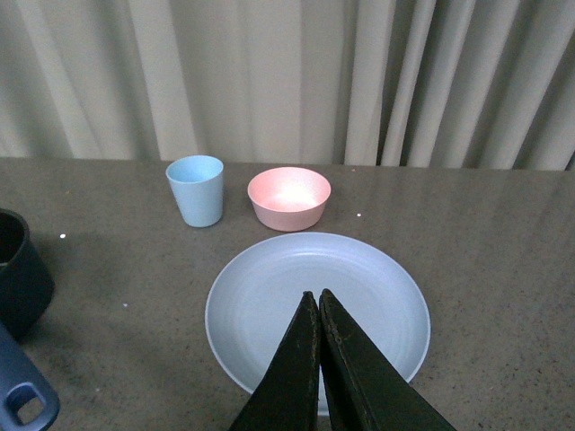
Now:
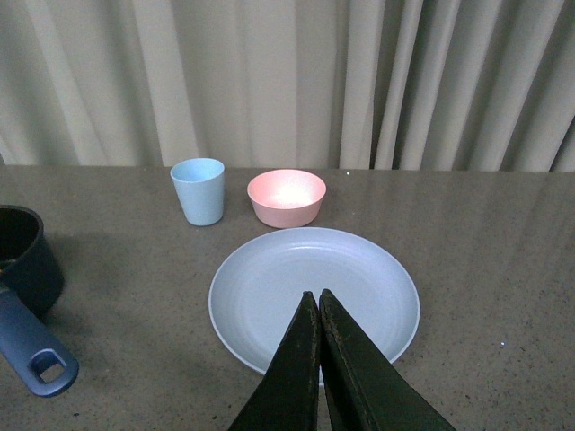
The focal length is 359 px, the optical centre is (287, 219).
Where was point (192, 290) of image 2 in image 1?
[189, 299]
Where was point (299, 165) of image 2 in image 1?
[303, 160]
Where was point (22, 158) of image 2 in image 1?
[14, 150]
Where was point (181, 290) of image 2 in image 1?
[177, 299]
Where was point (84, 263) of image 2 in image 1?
[76, 268]
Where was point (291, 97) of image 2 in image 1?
[295, 90]
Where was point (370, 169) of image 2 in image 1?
[377, 165]
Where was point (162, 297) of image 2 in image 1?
[156, 307]
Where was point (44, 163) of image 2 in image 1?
[36, 156]
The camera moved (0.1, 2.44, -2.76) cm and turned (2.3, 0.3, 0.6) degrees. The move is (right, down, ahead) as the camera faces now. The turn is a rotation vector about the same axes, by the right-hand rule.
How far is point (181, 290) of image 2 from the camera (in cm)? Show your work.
In image 1: (177, 299)
Lens distortion: small
Without the rotation = (177, 299) rotated by (-2.3, -0.3, -0.6) degrees = (175, 316)
Disparity in y = 316 − 290 = 26 px
Pixels from centre = 316 − 219 = 97 px
Depth = (focal length × move down − pixels from centre × move ahead) ÷ disparity = (359 × 2.44 − 97 × (-2.76)) ÷ 26 = (875.96 − (-267.72)) ÷ 26 = 1143.68 ÷ 26 = 44.0 cm
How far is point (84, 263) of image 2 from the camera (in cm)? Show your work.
In image 1: (76, 268)
Lens distortion: small
Without the rotation = (76, 268) rotated by (-2.3, -0.3, -0.6) degrees = (73, 285)
Disparity in y = 285 − 263 = 22 px
Pixels from centre = 285 − 219 = 66 px
Depth = (focal length × move down − pixels from centre × move ahead) ÷ disparity = (359 × 2.44 − 66 × (-2.76)) ÷ 22 = (875.96 − (-182.16)) ÷ 22 = 1058.12 ÷ 22 = 48.1 cm
